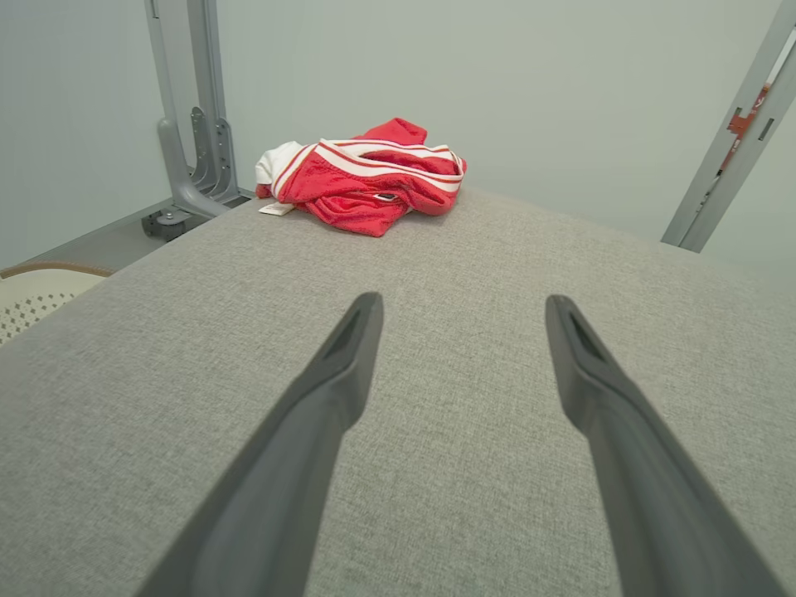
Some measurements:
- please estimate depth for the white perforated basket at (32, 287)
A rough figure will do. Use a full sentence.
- The camera sees the white perforated basket at (32, 287) at a depth of 55cm.
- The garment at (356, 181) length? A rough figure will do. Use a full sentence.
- The longest side of the garment at (356, 181) is approximately 19cm.
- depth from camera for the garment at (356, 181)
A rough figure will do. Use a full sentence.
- The camera's distance to the garment at (356, 181) comes out to 37cm.
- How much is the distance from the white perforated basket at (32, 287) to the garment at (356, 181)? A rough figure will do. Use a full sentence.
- A straight line from the white perforated basket at (32, 287) to the garment at (356, 181) would be 55cm long.
